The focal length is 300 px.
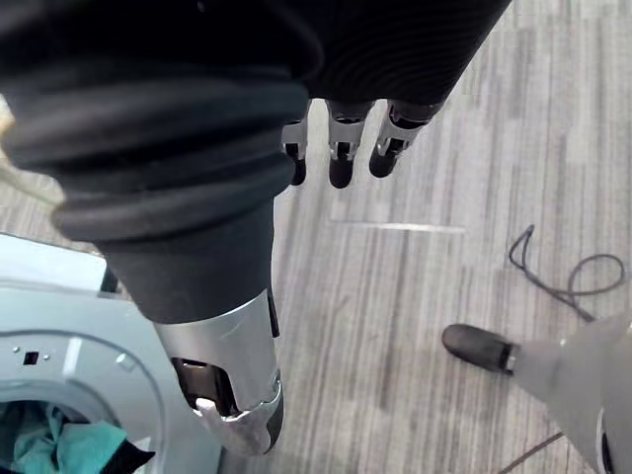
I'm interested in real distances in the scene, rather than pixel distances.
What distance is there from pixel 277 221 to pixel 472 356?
1.739 ft

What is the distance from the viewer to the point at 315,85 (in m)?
0.08

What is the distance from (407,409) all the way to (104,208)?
2.153ft

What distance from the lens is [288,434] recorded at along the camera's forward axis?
2.146ft

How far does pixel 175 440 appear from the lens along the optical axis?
54.7cm

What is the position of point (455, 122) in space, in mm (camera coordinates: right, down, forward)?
(327, -285, 675)

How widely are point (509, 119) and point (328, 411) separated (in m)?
0.72

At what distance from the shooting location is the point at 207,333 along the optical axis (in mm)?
68

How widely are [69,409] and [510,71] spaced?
100.8 cm

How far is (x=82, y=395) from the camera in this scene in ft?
1.34

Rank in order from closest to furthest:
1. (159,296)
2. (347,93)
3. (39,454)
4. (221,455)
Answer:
(159,296) → (347,93) → (39,454) → (221,455)

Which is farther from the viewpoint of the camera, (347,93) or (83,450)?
(83,450)

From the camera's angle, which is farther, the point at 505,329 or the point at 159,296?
the point at 505,329

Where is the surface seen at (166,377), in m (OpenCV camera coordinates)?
(-0.251, 0.224, 0.525)

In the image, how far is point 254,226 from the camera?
0.205 ft

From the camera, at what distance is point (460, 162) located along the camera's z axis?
2.136 ft

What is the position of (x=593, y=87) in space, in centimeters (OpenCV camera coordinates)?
(56.3, -32.3, 58.6)

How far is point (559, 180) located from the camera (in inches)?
22.64

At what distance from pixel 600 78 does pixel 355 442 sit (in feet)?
2.87

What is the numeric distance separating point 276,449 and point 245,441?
0.68 m

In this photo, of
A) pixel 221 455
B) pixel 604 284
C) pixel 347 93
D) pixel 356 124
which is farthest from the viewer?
pixel 221 455

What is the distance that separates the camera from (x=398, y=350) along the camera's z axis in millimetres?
610

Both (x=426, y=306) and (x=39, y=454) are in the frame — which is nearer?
(x=39, y=454)
